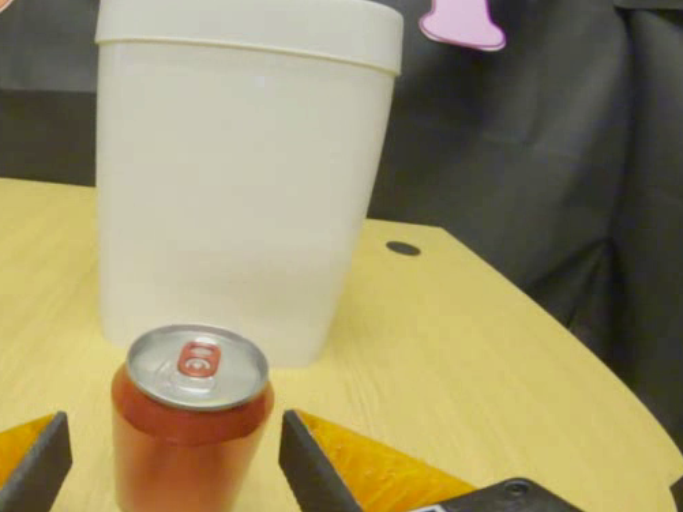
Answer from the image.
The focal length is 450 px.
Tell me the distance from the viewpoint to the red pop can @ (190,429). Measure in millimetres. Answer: roughly 137 mm
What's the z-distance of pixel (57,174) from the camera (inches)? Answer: roughly 25.4 in
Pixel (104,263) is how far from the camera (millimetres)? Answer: roughly 282 mm
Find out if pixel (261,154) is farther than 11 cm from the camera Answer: yes
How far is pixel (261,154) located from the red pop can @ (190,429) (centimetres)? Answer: roughly 19.0 cm
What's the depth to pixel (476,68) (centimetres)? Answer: roughly 70.5 cm
